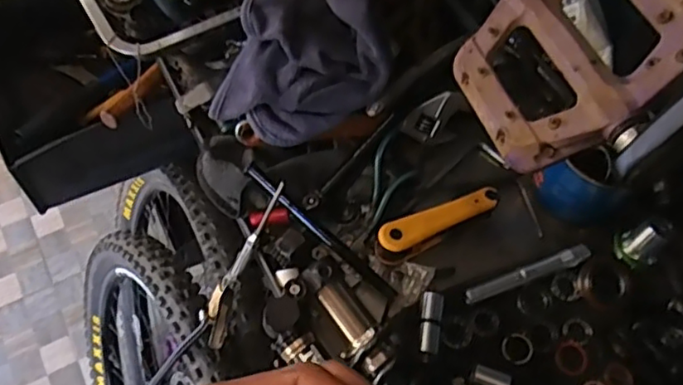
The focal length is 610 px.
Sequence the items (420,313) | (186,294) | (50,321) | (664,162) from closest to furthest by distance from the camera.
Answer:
1. (420,313)
2. (664,162)
3. (186,294)
4. (50,321)

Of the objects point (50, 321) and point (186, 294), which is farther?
point (50, 321)

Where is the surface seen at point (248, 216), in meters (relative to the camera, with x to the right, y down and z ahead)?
(-0.089, 0.023, 0.578)

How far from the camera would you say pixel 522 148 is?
0.967ft

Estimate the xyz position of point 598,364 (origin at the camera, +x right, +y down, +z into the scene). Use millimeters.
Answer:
(232, 155, 547)

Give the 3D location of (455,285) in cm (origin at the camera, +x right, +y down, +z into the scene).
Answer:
(10.9, 8.8, 58.0)

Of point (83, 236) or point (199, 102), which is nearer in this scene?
point (199, 102)

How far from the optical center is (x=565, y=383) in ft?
1.77

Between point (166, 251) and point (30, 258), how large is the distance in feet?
2.54

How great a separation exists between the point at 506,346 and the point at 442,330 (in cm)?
6.1

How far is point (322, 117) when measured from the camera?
56.5 centimetres

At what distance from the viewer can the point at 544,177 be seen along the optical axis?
1.960 feet

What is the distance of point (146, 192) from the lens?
3.614 ft

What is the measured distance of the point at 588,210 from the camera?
1.953 feet

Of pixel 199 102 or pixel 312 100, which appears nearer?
pixel 312 100

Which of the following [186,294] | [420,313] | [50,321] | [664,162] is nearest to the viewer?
[420,313]

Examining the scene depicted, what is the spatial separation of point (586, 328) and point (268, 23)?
40.5 centimetres

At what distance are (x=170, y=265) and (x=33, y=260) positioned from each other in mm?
798

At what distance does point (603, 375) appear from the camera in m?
0.54

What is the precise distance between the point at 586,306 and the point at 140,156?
611 millimetres

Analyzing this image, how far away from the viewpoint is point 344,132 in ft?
2.00

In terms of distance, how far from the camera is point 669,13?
273 millimetres

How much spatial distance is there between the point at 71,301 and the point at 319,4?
1.09m
